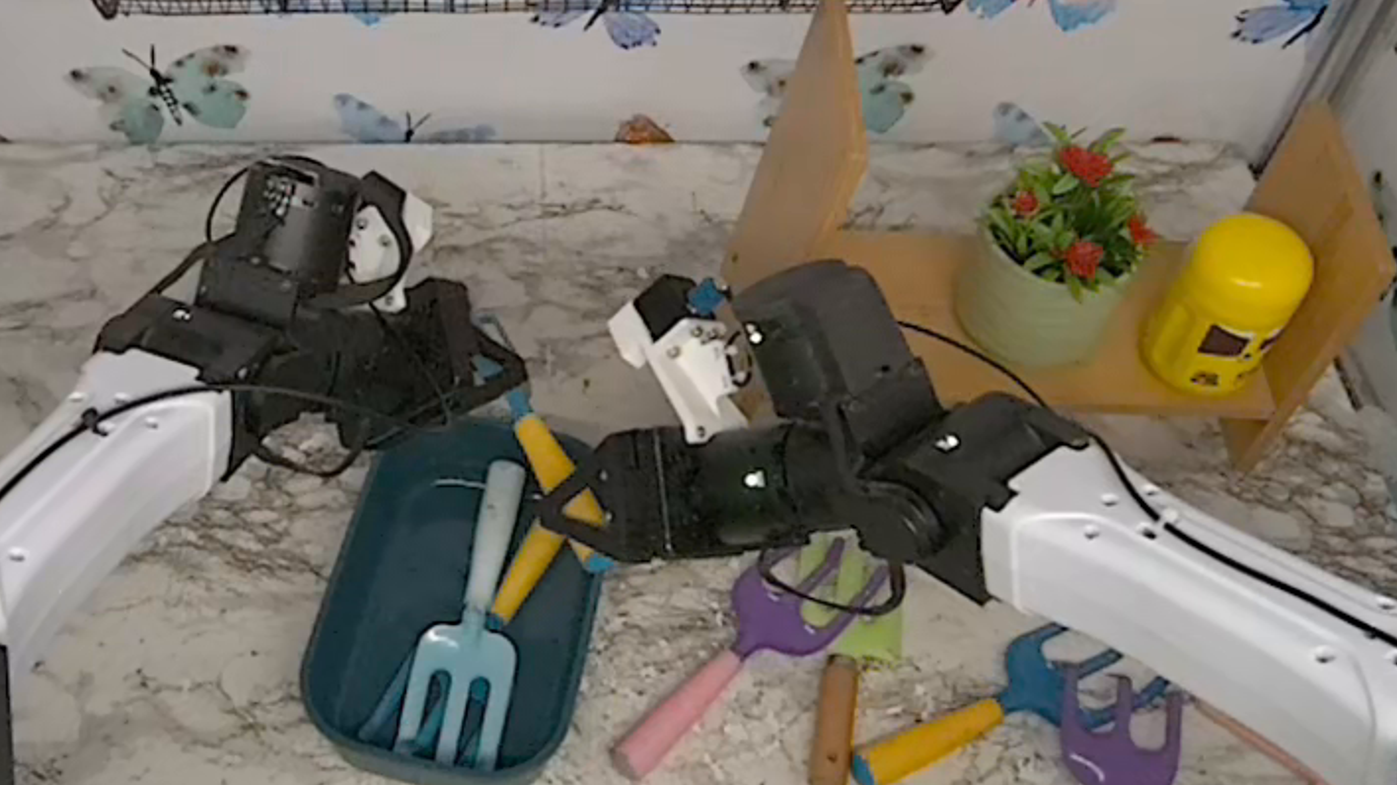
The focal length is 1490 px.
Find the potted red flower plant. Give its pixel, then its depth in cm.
(1076, 182), 90.1 cm
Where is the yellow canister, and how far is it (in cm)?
(1242, 279), 92.1 cm
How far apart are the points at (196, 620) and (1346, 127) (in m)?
0.96
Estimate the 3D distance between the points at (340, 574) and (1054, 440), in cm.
46.2
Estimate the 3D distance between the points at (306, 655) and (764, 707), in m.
0.29
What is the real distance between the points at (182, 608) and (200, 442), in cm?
39.2
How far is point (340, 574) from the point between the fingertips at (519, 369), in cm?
17.7
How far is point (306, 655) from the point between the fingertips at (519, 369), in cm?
21.5
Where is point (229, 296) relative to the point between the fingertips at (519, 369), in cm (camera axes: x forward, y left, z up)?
-16.7, 14.0, 4.0
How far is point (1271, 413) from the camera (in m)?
1.00
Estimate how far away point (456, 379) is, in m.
0.77
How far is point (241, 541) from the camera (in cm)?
101.5
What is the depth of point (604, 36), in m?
1.19
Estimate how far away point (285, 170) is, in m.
0.71
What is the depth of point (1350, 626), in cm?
50.2
